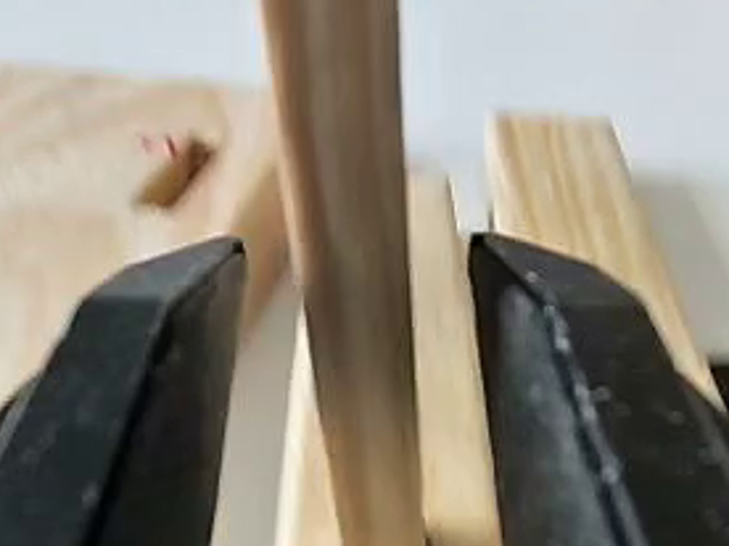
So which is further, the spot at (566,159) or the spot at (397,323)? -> Between the spot at (566,159) and the spot at (397,323), the object deeper in the scene is the spot at (566,159).
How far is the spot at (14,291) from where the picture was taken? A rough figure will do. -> The spot at (14,291) sits 17cm from the camera.
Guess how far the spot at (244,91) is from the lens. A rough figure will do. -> From the lens, the spot at (244,91) is about 24cm away.
